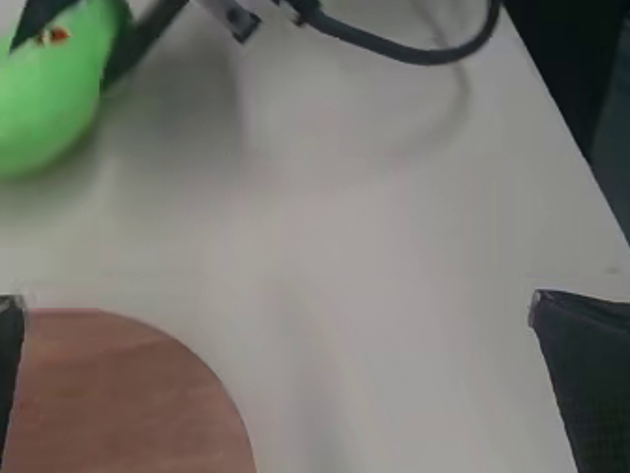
Can you tell me whether the spot at pixel (160, 175) or the spot at pixel (587, 451) is closer to the camera? Answer: The spot at pixel (587, 451).
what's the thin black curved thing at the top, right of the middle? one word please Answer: cable
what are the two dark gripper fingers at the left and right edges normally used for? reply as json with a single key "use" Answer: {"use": "grasping and holding objects"}
Distance of the point at (17, 104) from camera < 19 cm? Write 1 for yes and 0 for no. Answer: 0
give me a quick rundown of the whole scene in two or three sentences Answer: a pale table top fills most of the view, with part of a round brown disc at the bottom left and a bright green rounded object with a small reddish spot at the top left. a black cable loops across the top near some dark and grey hardware. dark gripper fingers poke in at the left and right edges.
